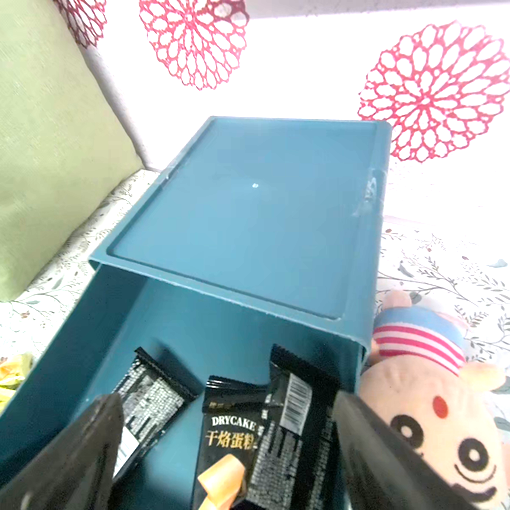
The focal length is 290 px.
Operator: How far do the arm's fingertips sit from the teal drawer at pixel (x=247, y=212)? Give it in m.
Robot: Roughly 0.148 m
